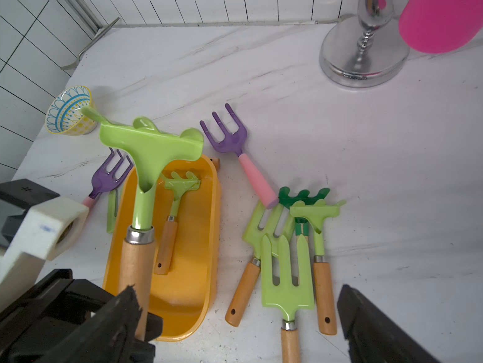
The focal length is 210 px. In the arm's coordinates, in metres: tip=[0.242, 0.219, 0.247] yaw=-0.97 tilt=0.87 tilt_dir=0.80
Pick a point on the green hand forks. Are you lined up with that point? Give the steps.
Green hand forks: at (286, 277)
Going straight down, the gripper lands at: (278, 281)
Error right in the image ≈ 0.013 m
Error up in the image ≈ 0.005 m
Image right, in the arm's axes = (cos(yaw), sin(yaw)) = (cos(-0.97), sin(-0.97)) = (0.565, -0.825)
Image up, in the arm's axes = (-sin(yaw), cos(yaw)) = (0.825, 0.565)
Move = error right · image right + error up · image up = 0.013 · (0.565, -0.825) + 0.005 · (0.825, 0.565) = (0.011, -0.008) m
New position = tip + move = (0.242, 0.219) + (0.011, -0.008) = (0.253, 0.211) m
Length of the move = √(0.011² + (-0.008)²) = 0.014 m
Lined up (within 0.02 m)? 0.014 < 0.02, so yes
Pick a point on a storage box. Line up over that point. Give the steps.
Storage box: at (213, 220)
Going straight down, the gripper lands at: (278, 281)
Error right in the image ≈ -0.081 m
Error up in the image ≈ 0.074 m
Image right, in the arm's axes = (cos(yaw), sin(yaw)) = (cos(-0.97), sin(-0.97)) = (0.565, -0.825)
Image up, in the arm's axes = (-sin(yaw), cos(yaw)) = (0.825, 0.565)
Move = error right · image right + error up · image up = -0.081 · (0.565, -0.825) + 0.074 · (0.825, 0.565) = (0.015, 0.109) m
New position = tip + move = (0.242, 0.219) + (0.015, 0.109) = (0.257, 0.328) m
Length of the move = √(0.015² + 0.109²) = 0.110 m
Lined up before moving (within 0.02 m)? 0.110 ≥ 0.02, so no
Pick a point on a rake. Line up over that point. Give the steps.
Rake: at (148, 149)
Going straight down, the gripper lands at: (278, 281)
Error right in the image ≈ -0.074 m
Error up in the image ≈ 0.090 m
Image right, in the arm's axes = (cos(yaw), sin(yaw)) = (cos(-0.97), sin(-0.97)) = (0.565, -0.825)
Image up, in the arm's axes = (-sin(yaw), cos(yaw)) = (0.825, 0.565)
Move = error right · image right + error up · image up = -0.074 · (0.565, -0.825) + 0.090 · (0.825, 0.565) = (0.032, 0.112) m
New position = tip + move = (0.242, 0.219) + (0.032, 0.112) = (0.274, 0.331) m
Length of the move = √(0.032² + 0.112²) = 0.116 m
Lined up before moving (within 0.02 m)? 0.116 ≥ 0.02, so no
